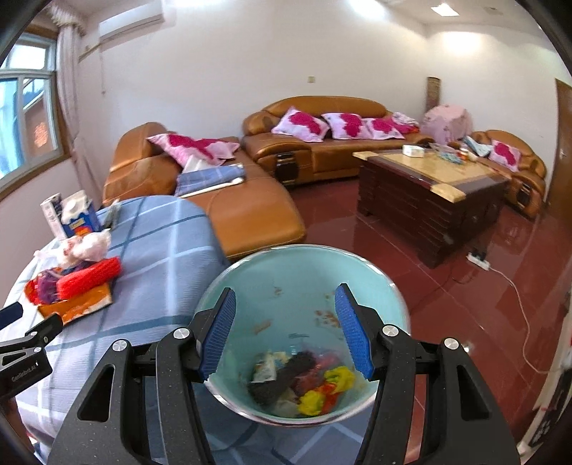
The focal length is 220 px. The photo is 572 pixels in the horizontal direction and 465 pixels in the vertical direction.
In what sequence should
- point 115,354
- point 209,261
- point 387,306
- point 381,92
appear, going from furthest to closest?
point 381,92 → point 209,261 → point 387,306 → point 115,354

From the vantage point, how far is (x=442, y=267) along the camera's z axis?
0.996 metres

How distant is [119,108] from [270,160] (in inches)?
76.85

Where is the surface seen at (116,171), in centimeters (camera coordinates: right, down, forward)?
(-102.7, -38.9, 103.2)

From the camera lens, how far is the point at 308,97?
224.9cm

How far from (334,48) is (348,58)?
25.7 centimetres

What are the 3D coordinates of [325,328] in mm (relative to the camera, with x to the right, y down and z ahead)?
(74, 163, 355)

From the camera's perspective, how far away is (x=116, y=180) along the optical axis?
96.3 cm

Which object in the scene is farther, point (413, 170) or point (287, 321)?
point (413, 170)

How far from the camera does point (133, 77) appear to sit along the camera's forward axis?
157.4 centimetres

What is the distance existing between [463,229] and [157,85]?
3.060 m

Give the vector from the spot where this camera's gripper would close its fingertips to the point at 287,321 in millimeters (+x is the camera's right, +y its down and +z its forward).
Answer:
(7, 108, 222)

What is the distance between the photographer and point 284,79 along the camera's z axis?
2235mm

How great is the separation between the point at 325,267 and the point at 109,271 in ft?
0.985

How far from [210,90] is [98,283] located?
2.564m

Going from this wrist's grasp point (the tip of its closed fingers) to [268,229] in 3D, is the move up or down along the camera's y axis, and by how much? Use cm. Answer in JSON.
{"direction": "up", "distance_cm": 5.7}

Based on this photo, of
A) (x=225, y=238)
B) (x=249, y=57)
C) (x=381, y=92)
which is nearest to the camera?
(x=225, y=238)

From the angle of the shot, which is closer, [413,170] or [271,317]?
[271,317]

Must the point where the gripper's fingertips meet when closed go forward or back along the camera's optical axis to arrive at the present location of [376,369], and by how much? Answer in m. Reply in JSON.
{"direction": "back", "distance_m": 0.068}

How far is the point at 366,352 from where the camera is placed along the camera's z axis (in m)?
0.070

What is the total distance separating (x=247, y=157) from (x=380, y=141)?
1423 millimetres

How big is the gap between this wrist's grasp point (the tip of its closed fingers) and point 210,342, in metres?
0.060

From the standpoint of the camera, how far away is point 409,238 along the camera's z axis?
114.2 cm

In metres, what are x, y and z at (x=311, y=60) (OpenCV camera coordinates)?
(0.374, -2.262, 2.193)

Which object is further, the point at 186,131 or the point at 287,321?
the point at 186,131

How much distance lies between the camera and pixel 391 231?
132.9 cm

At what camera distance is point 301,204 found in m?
1.752
